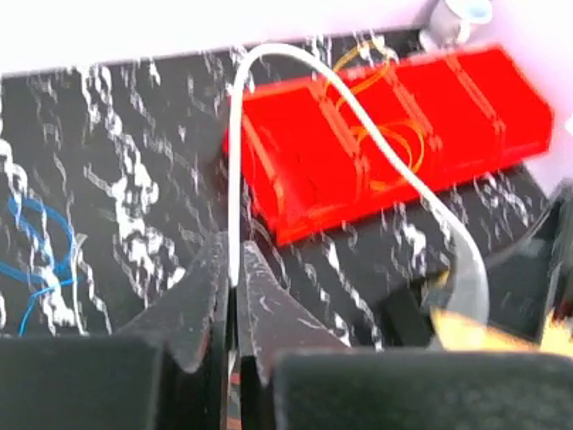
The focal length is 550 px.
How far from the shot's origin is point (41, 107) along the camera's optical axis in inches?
25.40

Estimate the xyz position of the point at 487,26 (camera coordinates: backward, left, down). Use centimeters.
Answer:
(-93.8, -33.8, -31.9)

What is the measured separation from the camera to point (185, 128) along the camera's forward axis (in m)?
0.700

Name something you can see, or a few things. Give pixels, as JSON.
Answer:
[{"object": "white cable", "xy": [238, 141]}, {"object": "yellow-orange cable", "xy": [395, 141]}]

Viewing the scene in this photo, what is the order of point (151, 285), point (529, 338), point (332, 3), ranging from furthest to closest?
point (332, 3)
point (151, 285)
point (529, 338)

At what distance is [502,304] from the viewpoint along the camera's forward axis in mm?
372

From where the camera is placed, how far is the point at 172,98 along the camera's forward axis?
0.715m

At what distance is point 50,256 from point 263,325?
542 mm

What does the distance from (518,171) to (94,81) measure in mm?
632

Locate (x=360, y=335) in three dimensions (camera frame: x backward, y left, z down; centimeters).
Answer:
(-8.5, -1.1, 1.8)

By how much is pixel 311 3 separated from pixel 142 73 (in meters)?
0.263

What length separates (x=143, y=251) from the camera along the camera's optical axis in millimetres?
607

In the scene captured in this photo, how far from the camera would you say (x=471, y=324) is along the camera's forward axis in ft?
1.264

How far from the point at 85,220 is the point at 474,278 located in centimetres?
41.3

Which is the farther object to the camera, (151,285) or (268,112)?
(268,112)

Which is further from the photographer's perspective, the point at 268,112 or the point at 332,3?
the point at 332,3

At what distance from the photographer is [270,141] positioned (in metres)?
0.728

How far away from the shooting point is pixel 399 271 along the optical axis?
2.321 feet
